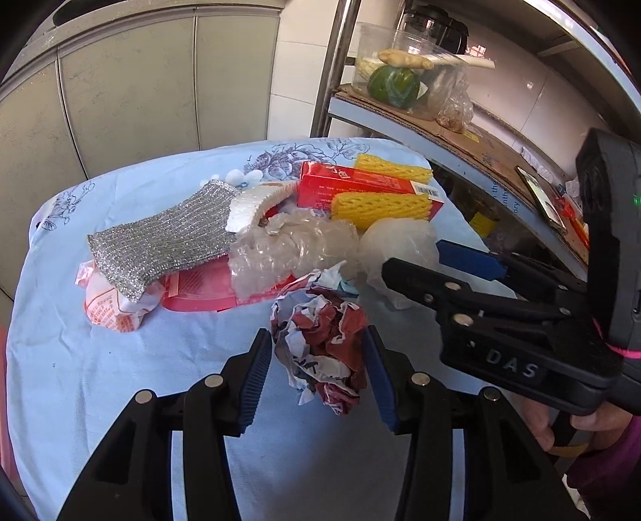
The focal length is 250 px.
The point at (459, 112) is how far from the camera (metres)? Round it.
about 0.37 m
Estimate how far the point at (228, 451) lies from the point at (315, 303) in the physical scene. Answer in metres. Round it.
about 0.10 m
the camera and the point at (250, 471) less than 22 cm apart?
yes
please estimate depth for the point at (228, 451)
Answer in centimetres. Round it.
about 11 cm
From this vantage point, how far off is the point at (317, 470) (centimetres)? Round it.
about 11 cm
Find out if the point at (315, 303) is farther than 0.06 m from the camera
yes
